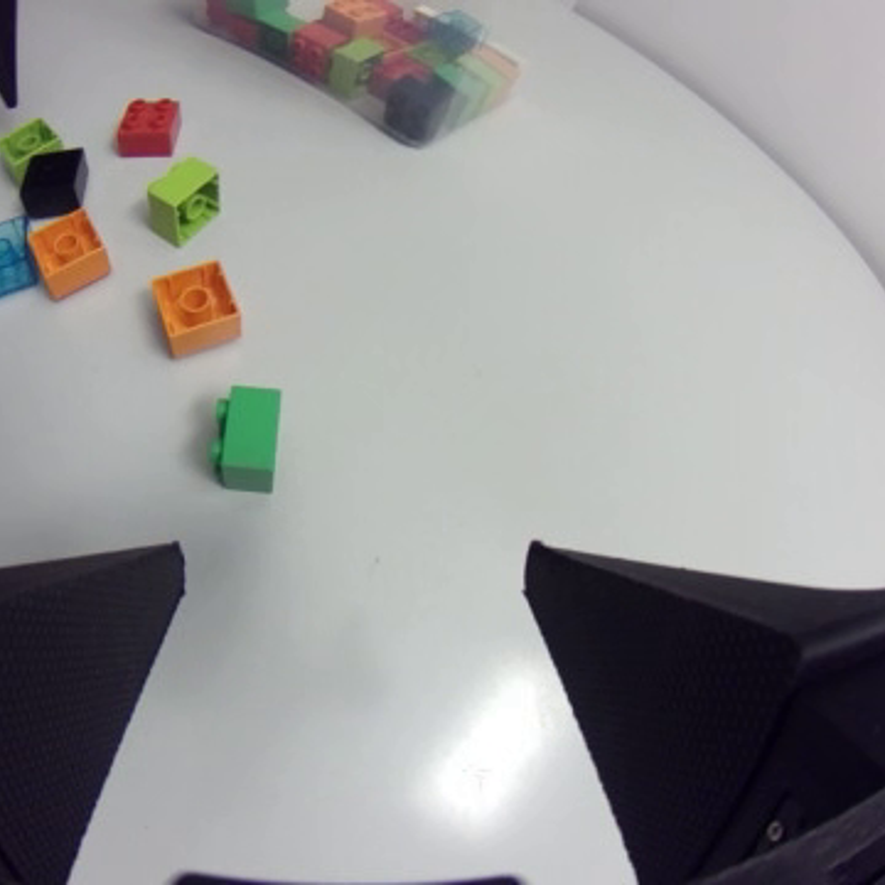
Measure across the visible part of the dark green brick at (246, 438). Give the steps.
Real span: about 2.2 cm
Endpoints: (216, 436), (277, 441)
Apparent span = sqrt((277 - 216)^2 + (441 - 436)^2) = 61 px
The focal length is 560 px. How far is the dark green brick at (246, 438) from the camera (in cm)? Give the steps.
Depth = focal length * real span / apparent span = 560 * 2.2 / 61 = 20.2 cm
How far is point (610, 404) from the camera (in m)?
0.269
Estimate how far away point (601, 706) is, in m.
0.072
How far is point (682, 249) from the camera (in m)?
0.335
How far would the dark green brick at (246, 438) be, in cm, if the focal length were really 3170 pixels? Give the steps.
Depth = focal length * real span / apparent span = 3170 * 2.2 / 61 = 114.3 cm
